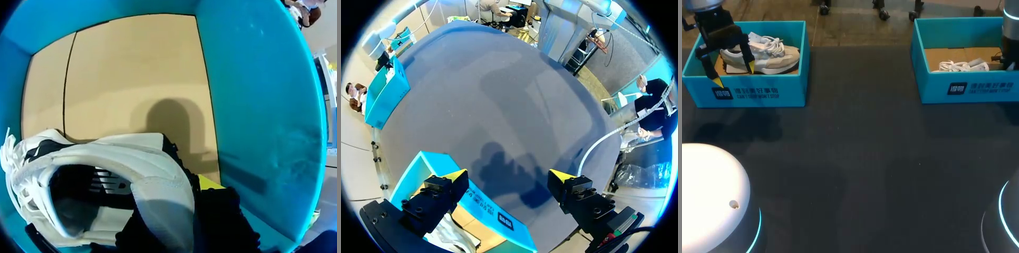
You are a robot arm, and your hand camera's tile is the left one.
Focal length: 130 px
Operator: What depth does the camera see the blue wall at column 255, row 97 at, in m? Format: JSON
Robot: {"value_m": 0.086}
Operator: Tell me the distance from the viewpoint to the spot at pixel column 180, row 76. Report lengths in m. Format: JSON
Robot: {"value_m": 0.163}
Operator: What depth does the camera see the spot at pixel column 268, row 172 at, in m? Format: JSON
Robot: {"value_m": 0.076}
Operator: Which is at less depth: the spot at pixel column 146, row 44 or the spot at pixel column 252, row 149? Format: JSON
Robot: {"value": "spot at pixel column 252, row 149"}
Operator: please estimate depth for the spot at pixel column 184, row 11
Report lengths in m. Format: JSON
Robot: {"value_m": 0.159}
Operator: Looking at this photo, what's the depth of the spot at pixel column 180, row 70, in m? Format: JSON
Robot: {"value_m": 0.163}
